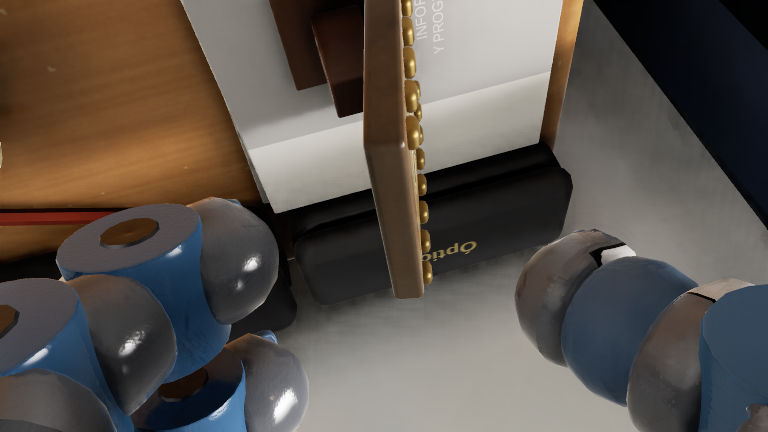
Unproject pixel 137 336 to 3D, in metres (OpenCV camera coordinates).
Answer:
(-0.033, 0.016, 0.080)

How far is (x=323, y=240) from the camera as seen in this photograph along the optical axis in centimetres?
29.9

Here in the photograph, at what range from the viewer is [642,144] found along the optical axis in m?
0.407

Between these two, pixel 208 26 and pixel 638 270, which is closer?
pixel 638 270

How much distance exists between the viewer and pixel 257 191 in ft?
1.000

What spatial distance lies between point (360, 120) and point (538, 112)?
0.089 metres

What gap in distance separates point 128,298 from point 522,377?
0.919ft

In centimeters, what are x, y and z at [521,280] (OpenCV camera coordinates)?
(2.4, 1.1, 10.6)

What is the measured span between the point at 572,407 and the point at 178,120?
0.242 metres

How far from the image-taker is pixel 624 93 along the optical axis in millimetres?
434

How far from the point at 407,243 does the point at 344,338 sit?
197mm

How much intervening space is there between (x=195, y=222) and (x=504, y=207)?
22.9 cm

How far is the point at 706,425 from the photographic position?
0.077 meters

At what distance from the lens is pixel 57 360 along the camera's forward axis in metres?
0.069

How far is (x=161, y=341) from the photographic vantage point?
84mm

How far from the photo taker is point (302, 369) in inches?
4.60

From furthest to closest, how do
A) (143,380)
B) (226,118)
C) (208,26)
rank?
(226,118)
(208,26)
(143,380)

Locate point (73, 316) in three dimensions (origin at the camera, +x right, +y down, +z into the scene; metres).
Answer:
(-0.037, 0.012, 0.072)

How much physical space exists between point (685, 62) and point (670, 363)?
0.833 feet

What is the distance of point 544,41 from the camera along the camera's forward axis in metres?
0.254

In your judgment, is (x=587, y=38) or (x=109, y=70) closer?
(x=109, y=70)

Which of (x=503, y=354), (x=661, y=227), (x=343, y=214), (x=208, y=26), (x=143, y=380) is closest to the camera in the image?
(x=143, y=380)

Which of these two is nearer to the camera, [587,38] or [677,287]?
[677,287]
